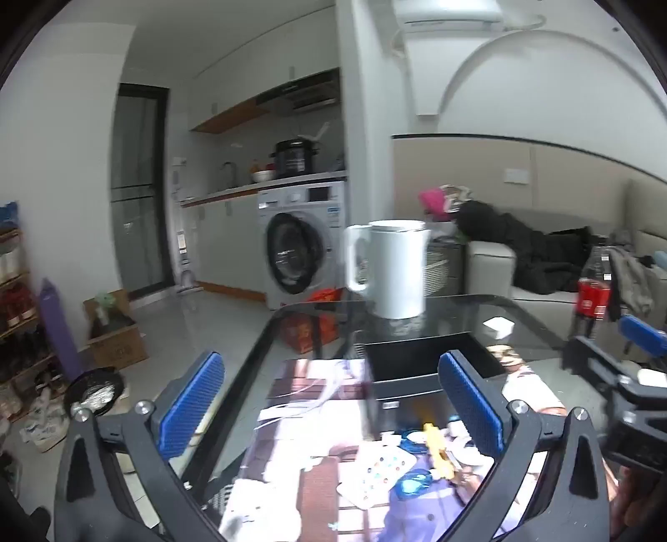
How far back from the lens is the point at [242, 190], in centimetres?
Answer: about 172.4 centimetres
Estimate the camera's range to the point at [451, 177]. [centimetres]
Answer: about 151.5 centimetres
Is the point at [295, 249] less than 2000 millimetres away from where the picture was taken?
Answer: yes
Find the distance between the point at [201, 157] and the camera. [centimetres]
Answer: about 228.2 centimetres
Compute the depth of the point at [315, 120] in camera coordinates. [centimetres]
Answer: about 185.8 centimetres
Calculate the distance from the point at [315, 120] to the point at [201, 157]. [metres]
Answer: about 1.329 metres
